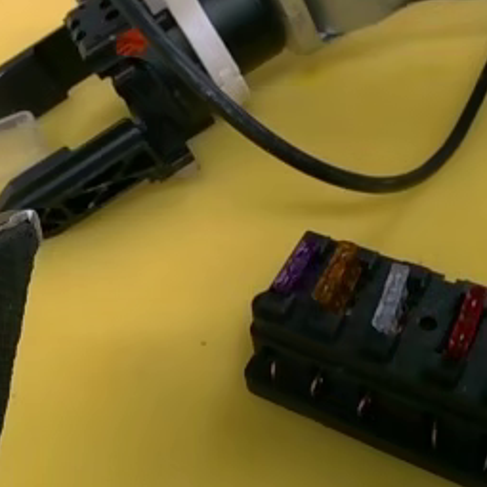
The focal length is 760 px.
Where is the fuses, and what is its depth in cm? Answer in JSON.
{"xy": [426, 302], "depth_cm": 19.7}
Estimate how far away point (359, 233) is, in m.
0.253
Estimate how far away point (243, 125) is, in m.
0.229
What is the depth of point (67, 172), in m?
0.263
